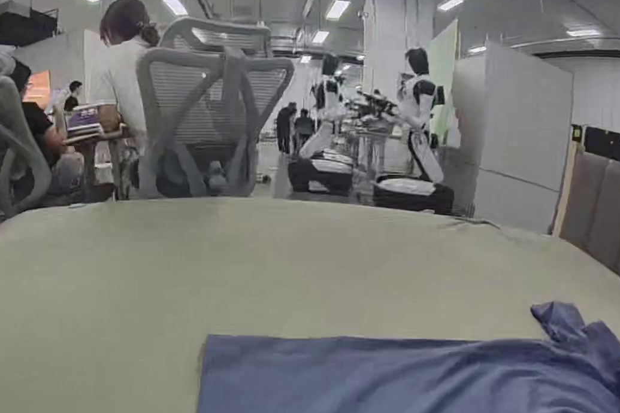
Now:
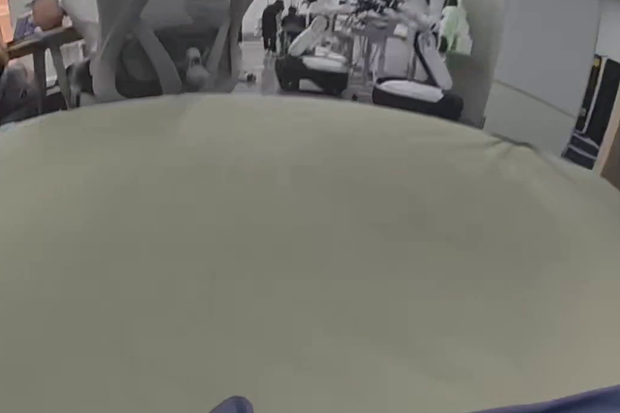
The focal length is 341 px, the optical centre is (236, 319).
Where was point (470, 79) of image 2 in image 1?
[459, 170]
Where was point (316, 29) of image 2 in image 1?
[324, 133]
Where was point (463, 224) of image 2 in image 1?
[398, 275]
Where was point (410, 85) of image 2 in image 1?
[406, 182]
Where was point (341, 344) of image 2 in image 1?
[309, 323]
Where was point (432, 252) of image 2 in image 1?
[370, 289]
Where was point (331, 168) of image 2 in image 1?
[316, 248]
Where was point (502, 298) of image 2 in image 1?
[413, 309]
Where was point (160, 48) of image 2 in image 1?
[190, 159]
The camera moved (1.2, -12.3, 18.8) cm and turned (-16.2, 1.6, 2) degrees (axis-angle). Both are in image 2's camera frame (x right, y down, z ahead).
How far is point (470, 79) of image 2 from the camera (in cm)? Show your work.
Match in image 1: (459, 170)
Lens distortion: too large to triangulate
Depth by eye ≈ 199.0 cm
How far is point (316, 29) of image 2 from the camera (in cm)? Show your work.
Match in image 1: (324, 133)
Lens distortion: too large to triangulate
Depth by eye ≈ 233.6 cm
